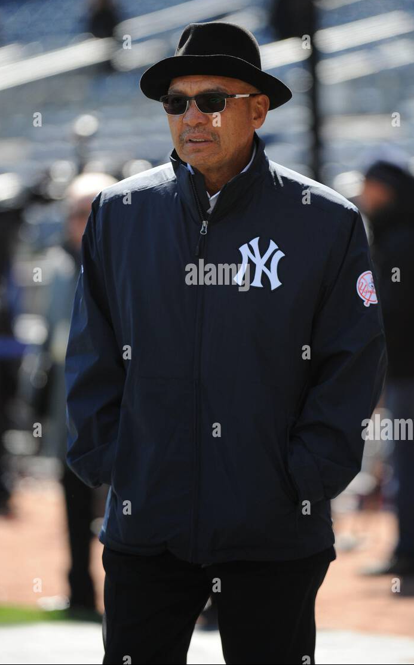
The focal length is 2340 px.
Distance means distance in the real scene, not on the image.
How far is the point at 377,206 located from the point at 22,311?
27.0 feet

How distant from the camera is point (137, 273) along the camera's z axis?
548 centimetres

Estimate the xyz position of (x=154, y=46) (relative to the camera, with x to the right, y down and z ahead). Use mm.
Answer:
(-712, -3878, 31676)

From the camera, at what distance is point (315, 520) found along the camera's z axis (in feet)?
17.9

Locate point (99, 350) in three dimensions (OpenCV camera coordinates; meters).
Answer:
(-0.26, 0.04, 5.60)

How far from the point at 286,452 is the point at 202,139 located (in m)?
0.77

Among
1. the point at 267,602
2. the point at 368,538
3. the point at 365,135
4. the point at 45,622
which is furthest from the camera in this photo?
the point at 365,135

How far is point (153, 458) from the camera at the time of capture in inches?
211

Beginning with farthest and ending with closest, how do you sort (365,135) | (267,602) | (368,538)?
(365,135)
(368,538)
(267,602)

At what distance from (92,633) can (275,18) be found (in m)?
7.54

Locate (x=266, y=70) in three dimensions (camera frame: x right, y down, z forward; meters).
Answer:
(0.67, -2.93, 26.10)

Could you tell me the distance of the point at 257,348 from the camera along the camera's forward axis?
5.30 m

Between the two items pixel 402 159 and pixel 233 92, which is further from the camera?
pixel 402 159

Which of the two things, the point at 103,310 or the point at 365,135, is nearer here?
the point at 103,310

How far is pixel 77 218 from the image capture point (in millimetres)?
10044

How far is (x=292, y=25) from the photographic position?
14771mm

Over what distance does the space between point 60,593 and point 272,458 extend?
642 cm

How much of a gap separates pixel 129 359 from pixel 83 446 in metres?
0.28

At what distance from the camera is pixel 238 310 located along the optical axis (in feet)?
17.5

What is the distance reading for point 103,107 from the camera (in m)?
30.8

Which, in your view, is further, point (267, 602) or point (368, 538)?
point (368, 538)

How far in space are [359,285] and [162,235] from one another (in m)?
0.48

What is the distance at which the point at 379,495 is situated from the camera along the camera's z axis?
1521cm
